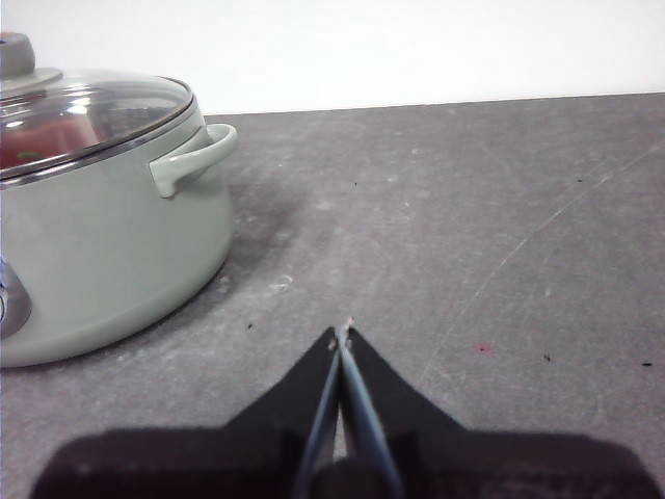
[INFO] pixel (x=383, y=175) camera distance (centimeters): 53.5
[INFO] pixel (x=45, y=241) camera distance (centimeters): 26.3
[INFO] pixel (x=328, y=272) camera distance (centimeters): 38.2
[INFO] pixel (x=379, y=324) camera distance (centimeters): 32.2
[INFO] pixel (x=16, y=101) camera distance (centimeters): 31.5
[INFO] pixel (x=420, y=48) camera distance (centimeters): 70.9
